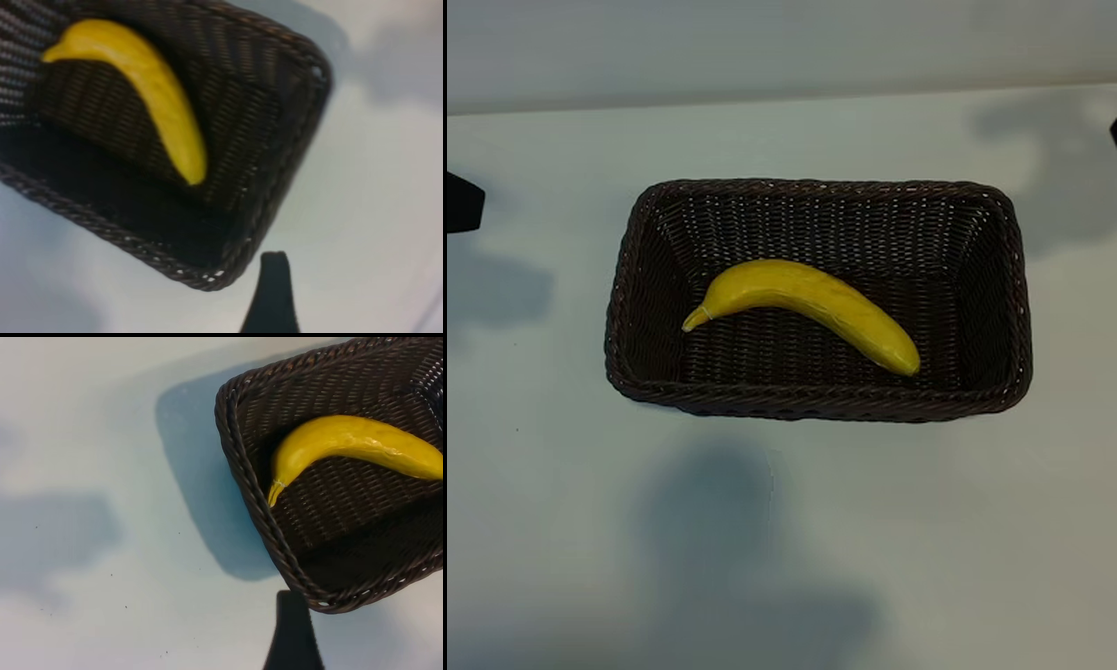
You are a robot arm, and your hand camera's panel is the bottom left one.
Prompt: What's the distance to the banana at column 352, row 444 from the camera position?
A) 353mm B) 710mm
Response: A)

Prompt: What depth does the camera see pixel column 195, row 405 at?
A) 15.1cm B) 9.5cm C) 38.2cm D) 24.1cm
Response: C)

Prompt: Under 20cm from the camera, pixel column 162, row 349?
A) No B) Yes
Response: A)

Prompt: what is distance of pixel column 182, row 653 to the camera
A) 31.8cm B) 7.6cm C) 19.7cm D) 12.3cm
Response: A)

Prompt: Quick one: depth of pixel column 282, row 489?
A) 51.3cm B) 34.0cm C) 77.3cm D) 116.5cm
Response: B)

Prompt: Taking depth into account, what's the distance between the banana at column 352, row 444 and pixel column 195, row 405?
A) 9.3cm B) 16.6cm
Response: B)

